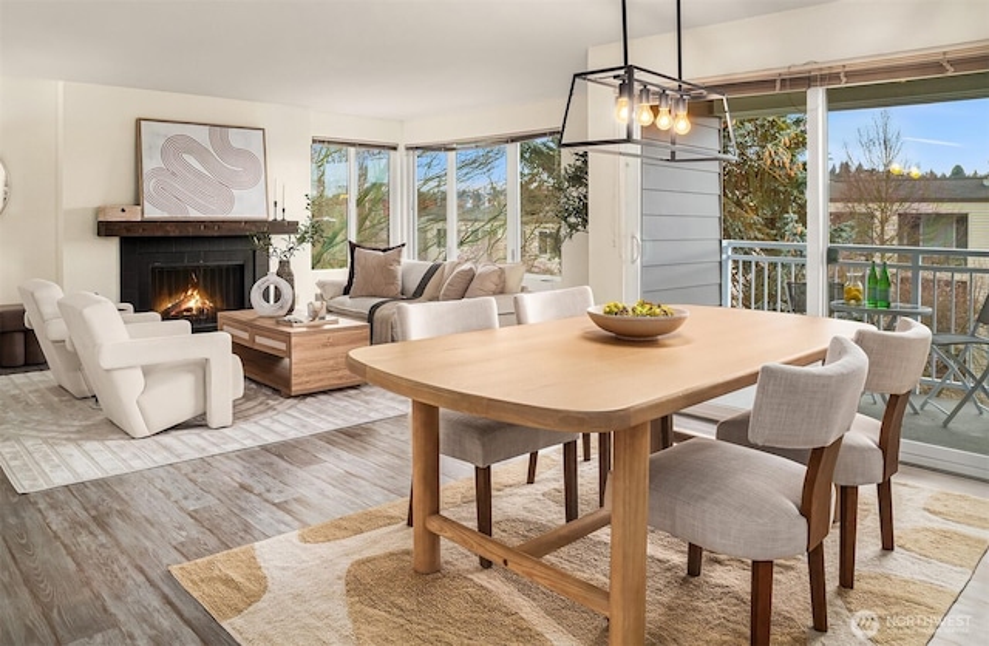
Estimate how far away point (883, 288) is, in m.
4.062
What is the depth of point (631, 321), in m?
2.654
